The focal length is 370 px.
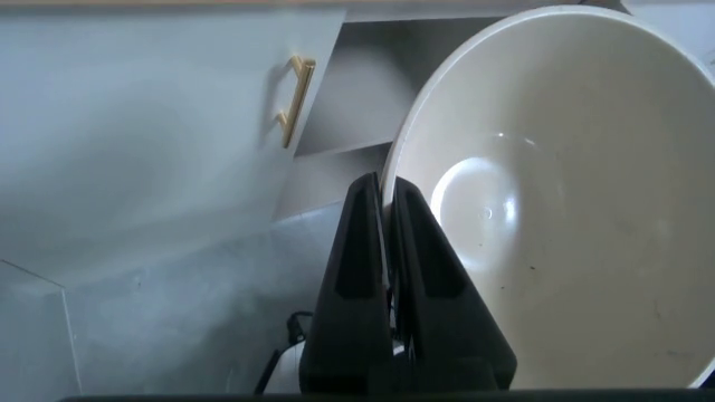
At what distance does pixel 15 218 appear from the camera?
0.407 m

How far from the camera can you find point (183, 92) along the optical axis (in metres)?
0.330

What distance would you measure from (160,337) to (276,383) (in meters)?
0.330

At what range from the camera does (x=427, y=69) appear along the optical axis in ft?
2.622

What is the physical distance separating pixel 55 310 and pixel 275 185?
510mm

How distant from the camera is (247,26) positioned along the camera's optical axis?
0.958 ft

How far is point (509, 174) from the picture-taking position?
193 mm

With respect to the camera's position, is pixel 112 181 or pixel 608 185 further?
pixel 112 181

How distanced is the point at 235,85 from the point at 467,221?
267 millimetres

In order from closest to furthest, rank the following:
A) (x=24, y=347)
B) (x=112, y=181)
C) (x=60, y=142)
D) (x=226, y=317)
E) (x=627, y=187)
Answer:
1. (x=627, y=187)
2. (x=60, y=142)
3. (x=112, y=181)
4. (x=24, y=347)
5. (x=226, y=317)

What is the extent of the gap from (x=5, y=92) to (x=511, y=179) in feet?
1.150

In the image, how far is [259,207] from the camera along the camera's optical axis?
0.695m

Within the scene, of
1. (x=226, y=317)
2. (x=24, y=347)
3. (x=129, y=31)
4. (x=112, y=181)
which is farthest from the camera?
(x=226, y=317)

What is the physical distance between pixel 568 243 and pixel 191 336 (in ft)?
2.746

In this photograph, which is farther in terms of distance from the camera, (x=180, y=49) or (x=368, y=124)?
(x=368, y=124)

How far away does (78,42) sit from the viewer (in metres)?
0.247

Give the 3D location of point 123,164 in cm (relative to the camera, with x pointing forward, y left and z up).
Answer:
(39.3, 25.5, 4.5)

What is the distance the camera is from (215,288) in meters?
0.865

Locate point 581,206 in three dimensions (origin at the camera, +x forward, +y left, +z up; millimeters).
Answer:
(187, -116, 0)

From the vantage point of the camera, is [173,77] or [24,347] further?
[24,347]

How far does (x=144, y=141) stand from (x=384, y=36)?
575mm

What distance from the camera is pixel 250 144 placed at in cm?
46.2

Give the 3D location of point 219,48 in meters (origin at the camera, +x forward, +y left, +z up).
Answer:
(0.301, 0.115, 0.131)
